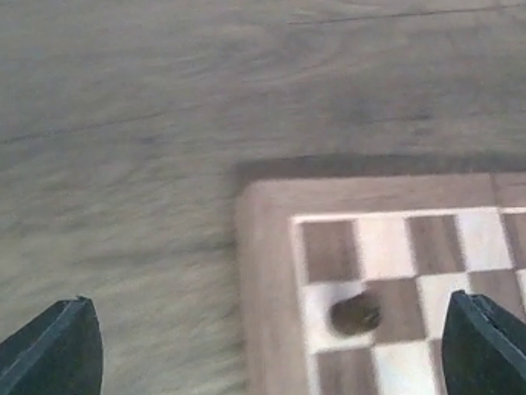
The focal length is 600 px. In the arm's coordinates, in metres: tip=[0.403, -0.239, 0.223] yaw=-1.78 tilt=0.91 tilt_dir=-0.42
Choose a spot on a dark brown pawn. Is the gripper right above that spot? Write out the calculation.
Dark brown pawn: pixel (357, 314)
Where the gripper would land: (157, 379)
Error right in the image ≈ 0.082 m
Error up in the image ≈ 0.026 m
Image right, in the arm's axes = (cos(yaw), sin(yaw)) = (cos(-1.78), sin(-1.78)) = (-0.208, -0.978)
Image up, in the arm's axes = (-sin(yaw), cos(yaw)) = (0.978, -0.208)
Move = error right * image right + error up * image up = 0.082 * (-0.208, -0.978) + 0.026 * (0.978, -0.208) = (0.008, -0.086) m
Goal = tip + move = (0.403, -0.239) + (0.008, -0.086) = (0.411, -0.325) m
Distance to move = sqrt(0.008^2 + (-0.086)^2) = 0.086 m
Lined up (within 0.02 m)? 0.086 >= 0.02, so no
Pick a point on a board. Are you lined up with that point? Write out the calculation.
Board: pixel (513, 238)
Where the gripper would land: (157, 379)
Error right in the image ≈ 0.185 m
Error up in the image ≈ 0.070 m
Image right, in the arm's axes = (cos(yaw), sin(yaw)) = (cos(-1.78), sin(-1.78)) = (-0.208, -0.978)
Image up, in the arm's axes = (-sin(yaw), cos(yaw)) = (0.978, -0.208)
Move = error right * image right + error up * image up = 0.185 * (-0.208, -0.978) + 0.070 * (0.978, -0.208) = (0.030, -0.195) m
Goal = tip + move = (0.403, -0.239) + (0.030, -0.195) = (0.433, -0.434) m
Distance to move = sqrt(0.030^2 + (-0.195)^2) = 0.197 m
Lined up (within 0.02 m)? 0.197 >= 0.02, so no
